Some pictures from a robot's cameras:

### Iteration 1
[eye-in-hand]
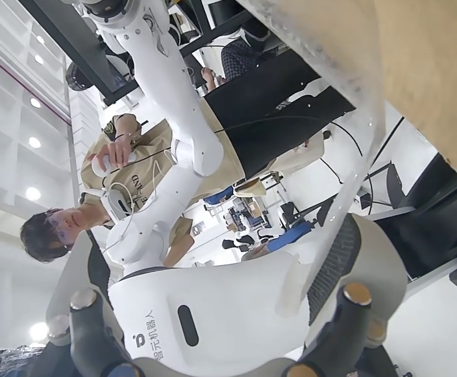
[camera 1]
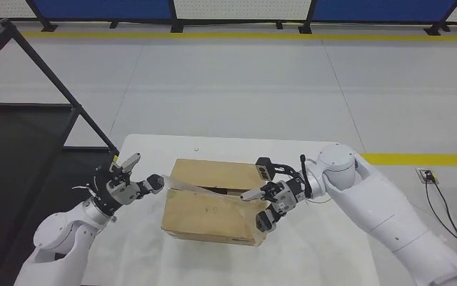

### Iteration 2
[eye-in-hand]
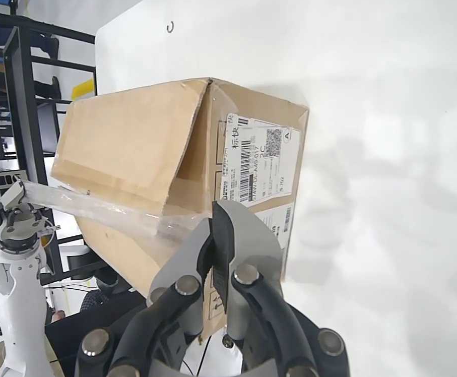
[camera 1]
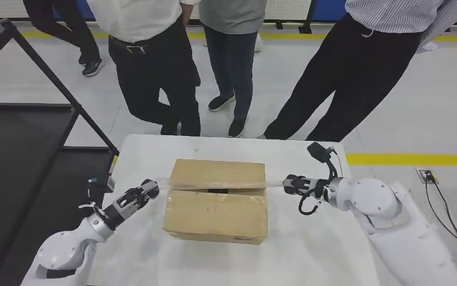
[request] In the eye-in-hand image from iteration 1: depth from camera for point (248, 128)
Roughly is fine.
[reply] 852 millimeters.
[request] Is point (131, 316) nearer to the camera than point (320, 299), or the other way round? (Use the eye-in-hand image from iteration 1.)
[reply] Point (320, 299).
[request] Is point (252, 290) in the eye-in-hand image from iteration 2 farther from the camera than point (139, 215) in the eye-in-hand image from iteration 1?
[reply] No.
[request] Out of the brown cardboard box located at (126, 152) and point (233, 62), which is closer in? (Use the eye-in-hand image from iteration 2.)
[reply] The brown cardboard box located at (126, 152).
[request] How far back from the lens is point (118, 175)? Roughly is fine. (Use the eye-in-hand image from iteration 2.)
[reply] 235 millimeters.
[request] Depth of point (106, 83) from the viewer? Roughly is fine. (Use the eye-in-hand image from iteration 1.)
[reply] 654 millimeters.
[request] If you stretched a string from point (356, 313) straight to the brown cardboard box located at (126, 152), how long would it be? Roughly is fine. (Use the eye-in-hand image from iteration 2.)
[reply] 313 millimeters.
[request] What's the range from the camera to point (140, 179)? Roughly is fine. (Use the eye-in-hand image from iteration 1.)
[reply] 860 millimeters.
